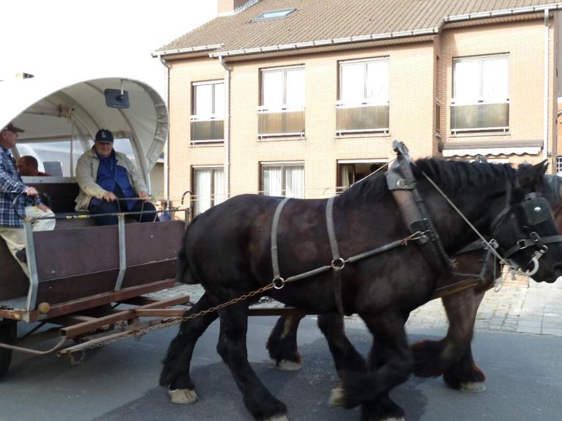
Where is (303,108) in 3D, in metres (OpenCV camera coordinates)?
(0.68, -3.03, 16.98)

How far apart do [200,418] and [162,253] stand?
6.62 ft

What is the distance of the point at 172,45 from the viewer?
63.5ft

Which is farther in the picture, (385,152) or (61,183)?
(385,152)

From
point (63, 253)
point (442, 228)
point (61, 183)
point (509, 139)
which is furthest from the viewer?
point (509, 139)

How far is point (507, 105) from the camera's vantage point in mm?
15046

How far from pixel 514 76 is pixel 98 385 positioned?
13.5 m

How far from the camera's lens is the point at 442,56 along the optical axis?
15751 millimetres

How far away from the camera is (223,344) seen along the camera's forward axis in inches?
185

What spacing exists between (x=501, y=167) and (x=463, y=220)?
0.48 meters

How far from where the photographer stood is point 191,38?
19.7 m

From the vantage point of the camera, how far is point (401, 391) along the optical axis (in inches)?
191

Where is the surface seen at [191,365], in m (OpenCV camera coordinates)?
(-0.90, 1.55, 5.68)

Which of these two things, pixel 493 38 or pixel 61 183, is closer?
pixel 61 183

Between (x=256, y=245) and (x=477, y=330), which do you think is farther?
(x=477, y=330)

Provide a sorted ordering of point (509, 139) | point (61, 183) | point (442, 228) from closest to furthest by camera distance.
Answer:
point (442, 228) → point (61, 183) → point (509, 139)

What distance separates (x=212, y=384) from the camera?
5142 mm

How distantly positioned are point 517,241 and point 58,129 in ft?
18.1

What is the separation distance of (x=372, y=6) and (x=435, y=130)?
16.8ft

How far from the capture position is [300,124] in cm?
1710

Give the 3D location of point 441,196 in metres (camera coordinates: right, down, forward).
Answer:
(1.09, -0.10, 3.87)

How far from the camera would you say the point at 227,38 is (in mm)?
18803

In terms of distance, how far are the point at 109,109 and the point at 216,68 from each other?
12.2 meters
